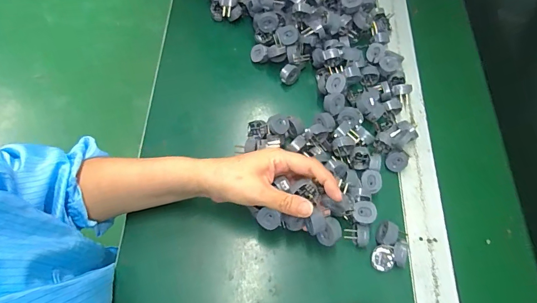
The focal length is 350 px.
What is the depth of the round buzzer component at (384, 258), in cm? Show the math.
Edges: (382, 244), (382, 272)
Actual span ≈ 3.2 cm
Span in the image = 272 − 244 = 28 px
Depth = focal length × actual span ÷ span in the image = 350 × 3.2 ÷ 28 = 40.0 cm
